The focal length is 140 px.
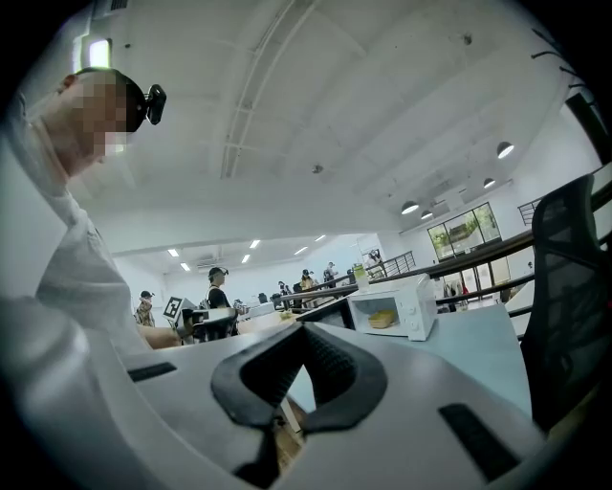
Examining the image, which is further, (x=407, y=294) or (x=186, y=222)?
(x=186, y=222)

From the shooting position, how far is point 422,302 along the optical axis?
484mm

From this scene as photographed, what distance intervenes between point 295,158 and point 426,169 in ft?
14.446

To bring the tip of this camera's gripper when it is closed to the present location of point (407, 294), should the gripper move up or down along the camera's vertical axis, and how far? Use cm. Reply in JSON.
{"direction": "down", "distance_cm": 14.4}

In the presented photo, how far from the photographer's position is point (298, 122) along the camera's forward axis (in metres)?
2.018

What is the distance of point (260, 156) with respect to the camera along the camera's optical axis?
8.108 feet

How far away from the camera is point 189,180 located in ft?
6.823

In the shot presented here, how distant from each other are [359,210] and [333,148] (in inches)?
91.98

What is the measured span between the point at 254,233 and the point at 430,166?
18.496 feet

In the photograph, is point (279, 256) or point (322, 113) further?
point (279, 256)

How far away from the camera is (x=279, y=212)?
2.990 m

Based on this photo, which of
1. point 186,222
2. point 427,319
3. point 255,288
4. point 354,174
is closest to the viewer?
point 427,319

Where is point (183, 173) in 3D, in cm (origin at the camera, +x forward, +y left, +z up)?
(201.9, 225.9, 137.3)

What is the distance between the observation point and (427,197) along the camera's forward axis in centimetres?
513.7

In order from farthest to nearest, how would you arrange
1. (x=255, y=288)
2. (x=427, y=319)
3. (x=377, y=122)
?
1. (x=255, y=288)
2. (x=377, y=122)
3. (x=427, y=319)

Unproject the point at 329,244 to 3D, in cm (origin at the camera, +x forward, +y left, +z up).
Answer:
(660.6, -110.5, 15.8)

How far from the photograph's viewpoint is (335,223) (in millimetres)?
3875

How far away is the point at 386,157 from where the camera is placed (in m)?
3.196

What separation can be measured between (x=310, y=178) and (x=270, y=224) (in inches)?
70.39

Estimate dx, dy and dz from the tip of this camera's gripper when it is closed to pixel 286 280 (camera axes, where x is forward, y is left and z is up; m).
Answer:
(6.498, 0.884, -1.483)

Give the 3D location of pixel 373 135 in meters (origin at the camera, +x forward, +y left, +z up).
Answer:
(2.552, -1.504, 2.497)

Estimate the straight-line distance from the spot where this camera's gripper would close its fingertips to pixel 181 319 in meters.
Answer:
0.299

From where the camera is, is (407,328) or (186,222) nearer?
(407,328)

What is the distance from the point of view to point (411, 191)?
476.4 cm

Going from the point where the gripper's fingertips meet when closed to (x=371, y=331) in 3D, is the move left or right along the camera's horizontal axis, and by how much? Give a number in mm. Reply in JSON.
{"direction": "right", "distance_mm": 388}

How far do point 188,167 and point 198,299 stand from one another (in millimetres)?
5160

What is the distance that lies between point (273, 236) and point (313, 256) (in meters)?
4.160
